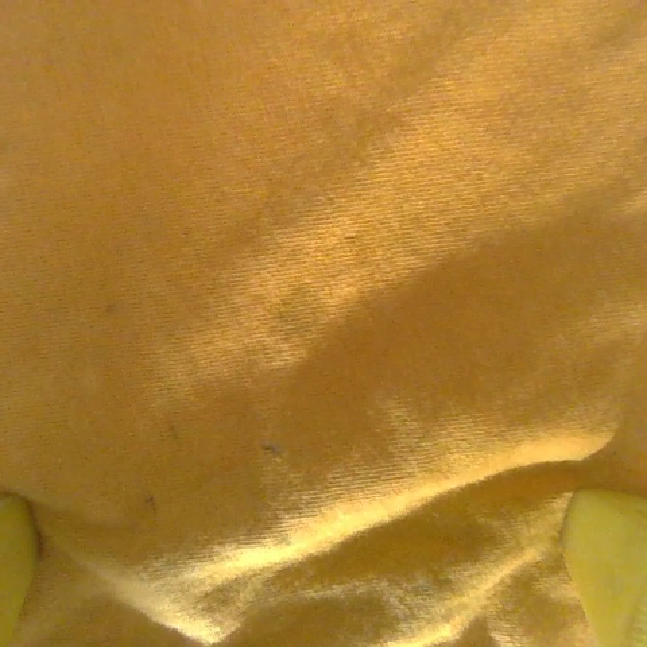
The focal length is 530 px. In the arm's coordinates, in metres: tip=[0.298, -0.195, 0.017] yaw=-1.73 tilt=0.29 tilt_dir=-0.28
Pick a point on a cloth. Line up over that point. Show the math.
Cloth: at (295, 293)
Where the gripper would land: (298, 520)
Gap right in the image: about 0.001 m
Gap up in the image: about 0.041 m
Image right, in the arm's axes = (cos(yaw), sin(yaw)) = (cos(-1.73), sin(-1.73)) = (-0.159, -0.987)
Image up, in the arm's axes = (-sin(yaw), cos(yaw)) = (0.987, -0.159)
Move = gap right * image right + gap up * image up = 0.001 * (-0.159, -0.987) + 0.041 * (0.987, -0.159) = (0.040, -0.008) m
Target = tip + move = (0.298, -0.195) + (0.040, -0.008) = (0.338, -0.203) m
Length of the move = sqrt(0.040^2 + (-0.008)^2) = 0.041 m
Lined up already (within 0.02 m)? 0.041 >= 0.02, so no
